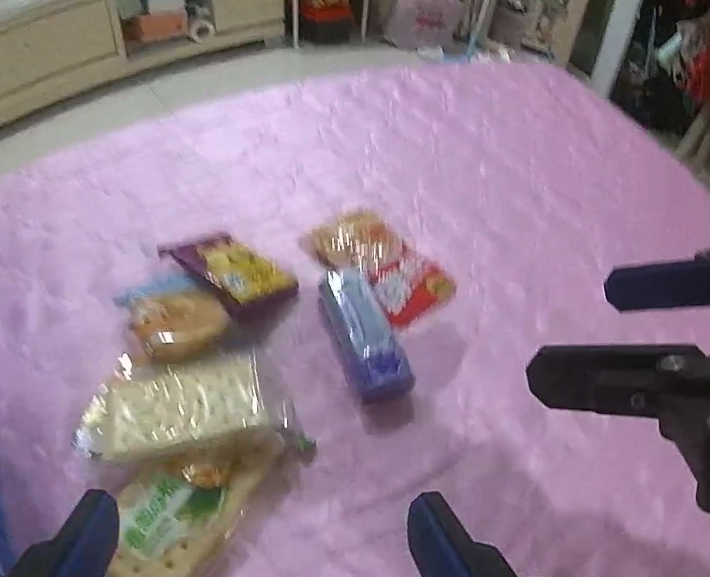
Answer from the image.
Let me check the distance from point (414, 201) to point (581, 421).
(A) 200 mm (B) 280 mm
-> (A) 200 mm
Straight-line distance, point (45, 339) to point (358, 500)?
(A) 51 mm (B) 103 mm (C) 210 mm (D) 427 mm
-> (C) 210 mm
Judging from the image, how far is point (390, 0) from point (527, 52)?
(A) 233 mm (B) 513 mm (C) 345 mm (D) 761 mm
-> (D) 761 mm
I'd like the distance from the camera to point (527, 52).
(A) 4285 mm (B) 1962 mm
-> (B) 1962 mm
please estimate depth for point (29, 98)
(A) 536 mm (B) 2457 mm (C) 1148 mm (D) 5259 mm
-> (C) 1148 mm
